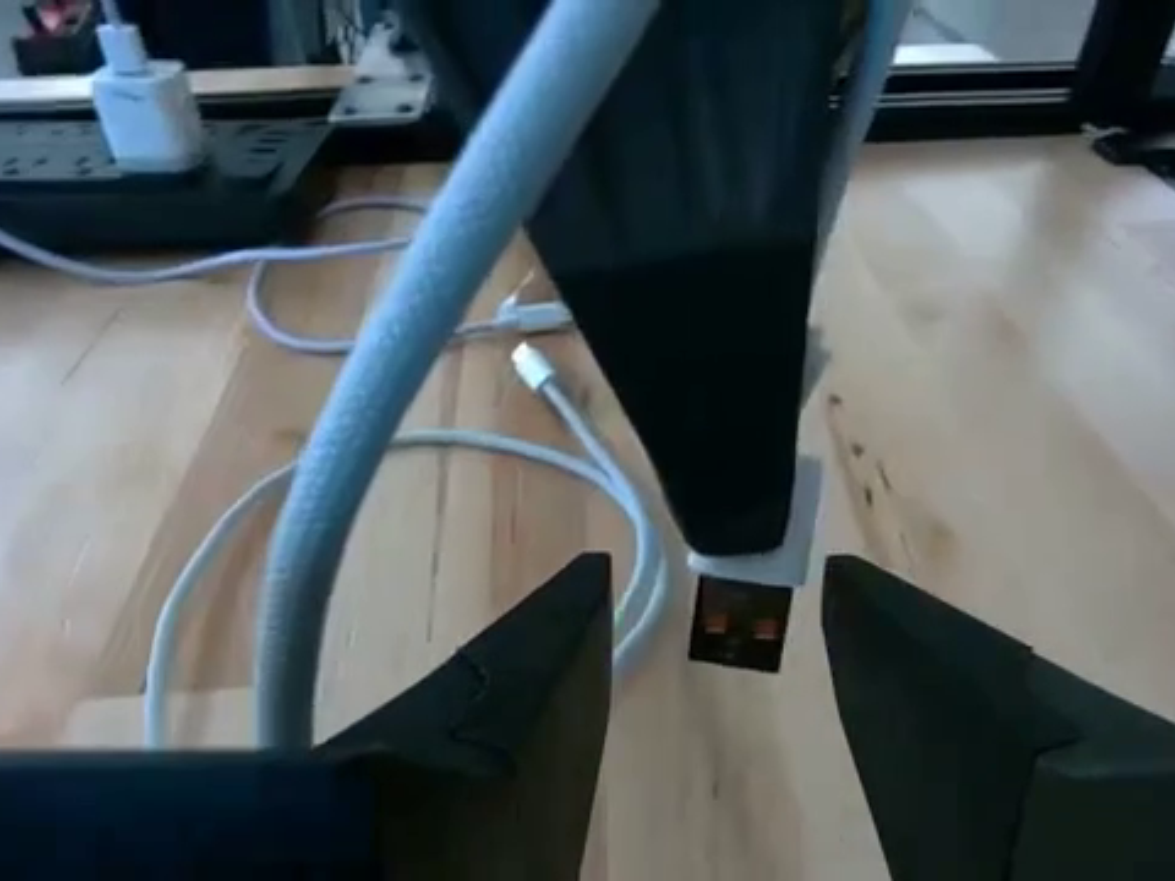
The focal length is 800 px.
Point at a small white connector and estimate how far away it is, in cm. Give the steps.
Position in the image: (145, 108)
Edge pixels: (96, 112), (189, 84)
Size in pixels = sqrt((189 - 96)^2 + (112 - 84)^2) = 97 px
Actual size ≈ 3.9 cm
Depth = focal length * actual size / size in pixels = 800 * 3.9 / 97 = 32.2 cm
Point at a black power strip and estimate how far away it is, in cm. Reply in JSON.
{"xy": [33, 174], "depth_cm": 34.3}
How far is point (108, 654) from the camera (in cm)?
20.9
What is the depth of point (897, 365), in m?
0.30
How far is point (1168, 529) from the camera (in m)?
0.24
